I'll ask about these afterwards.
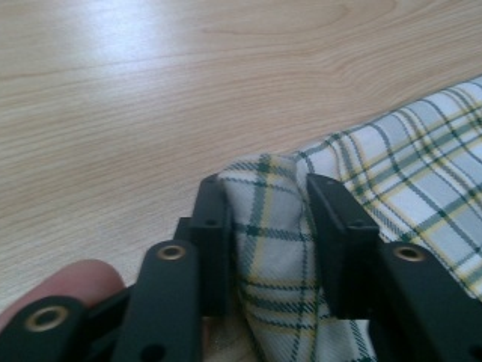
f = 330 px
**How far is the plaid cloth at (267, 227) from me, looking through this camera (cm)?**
8

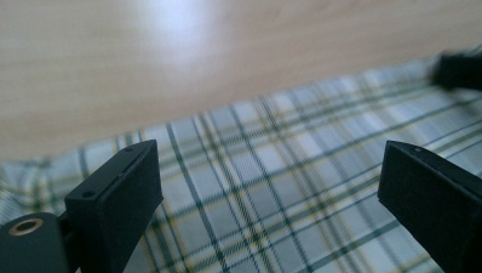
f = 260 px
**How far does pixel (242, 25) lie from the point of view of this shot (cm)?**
20

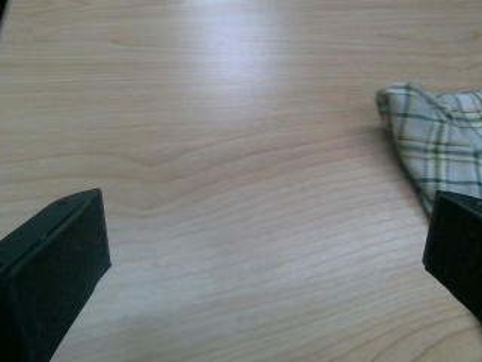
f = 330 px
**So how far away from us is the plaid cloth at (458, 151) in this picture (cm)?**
18

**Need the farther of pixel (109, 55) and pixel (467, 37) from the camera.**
pixel (467, 37)

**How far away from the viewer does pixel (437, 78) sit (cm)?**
24

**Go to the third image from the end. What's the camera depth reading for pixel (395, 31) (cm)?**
20

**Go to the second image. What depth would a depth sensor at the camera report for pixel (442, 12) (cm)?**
25

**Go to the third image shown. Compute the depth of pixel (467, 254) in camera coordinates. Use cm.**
7

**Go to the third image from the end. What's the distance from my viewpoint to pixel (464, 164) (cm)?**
14

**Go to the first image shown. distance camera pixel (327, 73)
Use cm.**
17

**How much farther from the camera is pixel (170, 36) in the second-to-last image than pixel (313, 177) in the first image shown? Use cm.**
8

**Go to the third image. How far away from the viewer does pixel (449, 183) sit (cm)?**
17

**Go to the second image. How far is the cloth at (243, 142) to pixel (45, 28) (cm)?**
15

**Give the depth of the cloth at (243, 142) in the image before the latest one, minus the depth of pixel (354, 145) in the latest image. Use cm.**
-5

